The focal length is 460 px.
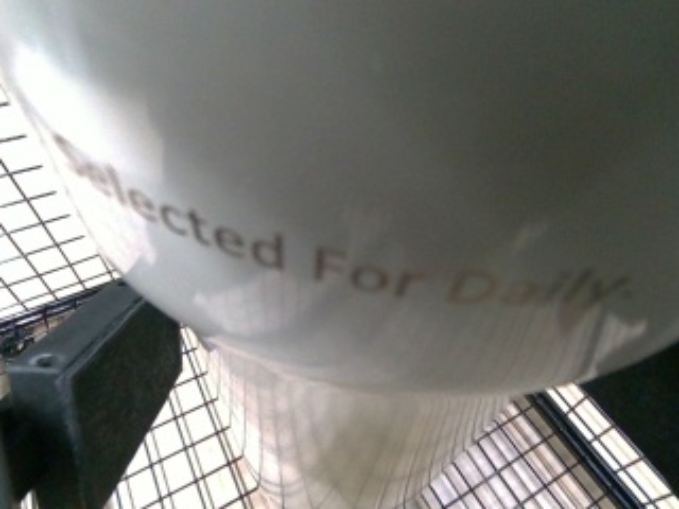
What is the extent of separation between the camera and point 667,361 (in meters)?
0.068

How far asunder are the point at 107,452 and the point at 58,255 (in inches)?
8.13

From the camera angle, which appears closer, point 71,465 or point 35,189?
point 71,465

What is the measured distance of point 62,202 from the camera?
26.2 centimetres

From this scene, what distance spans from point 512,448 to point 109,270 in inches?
8.07

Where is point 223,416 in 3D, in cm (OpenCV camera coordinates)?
(-4.8, 6.7, 18.9)

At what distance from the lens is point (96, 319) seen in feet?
0.233

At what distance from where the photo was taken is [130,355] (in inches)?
2.85

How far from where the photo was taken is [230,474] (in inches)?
6.90

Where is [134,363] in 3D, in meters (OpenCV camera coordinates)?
(-0.033, 0.018, 0.074)

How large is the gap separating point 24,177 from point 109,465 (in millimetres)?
271

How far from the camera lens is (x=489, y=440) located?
7.51 inches

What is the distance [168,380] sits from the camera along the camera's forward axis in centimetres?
8.7

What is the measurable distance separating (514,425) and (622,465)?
0.043 m

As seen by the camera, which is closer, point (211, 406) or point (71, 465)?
point (71, 465)

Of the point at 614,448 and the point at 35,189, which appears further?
the point at 35,189

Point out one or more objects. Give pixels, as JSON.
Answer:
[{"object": "tumbler", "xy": [391, 213]}]

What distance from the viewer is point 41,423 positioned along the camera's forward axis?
0.195 feet
